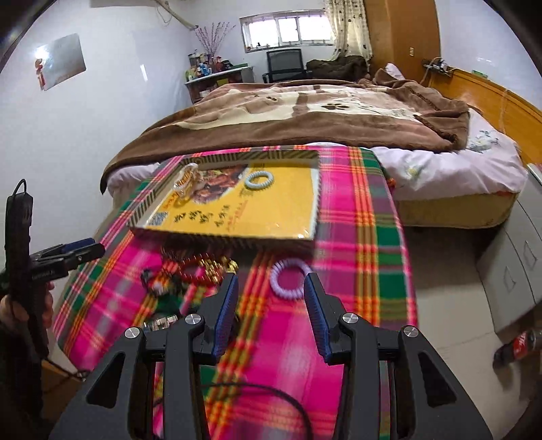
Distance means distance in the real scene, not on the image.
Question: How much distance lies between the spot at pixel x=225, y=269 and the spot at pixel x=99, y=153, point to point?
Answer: 156.8 cm.

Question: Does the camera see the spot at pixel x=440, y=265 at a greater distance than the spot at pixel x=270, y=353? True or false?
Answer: True.

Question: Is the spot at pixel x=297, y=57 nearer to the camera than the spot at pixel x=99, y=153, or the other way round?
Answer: The spot at pixel x=99, y=153.

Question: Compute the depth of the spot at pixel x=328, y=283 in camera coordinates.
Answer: 23.0 cm.

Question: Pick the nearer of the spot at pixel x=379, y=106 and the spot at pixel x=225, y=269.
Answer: The spot at pixel x=225, y=269.

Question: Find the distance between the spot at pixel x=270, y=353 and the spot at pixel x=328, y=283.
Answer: 10.3 cm.

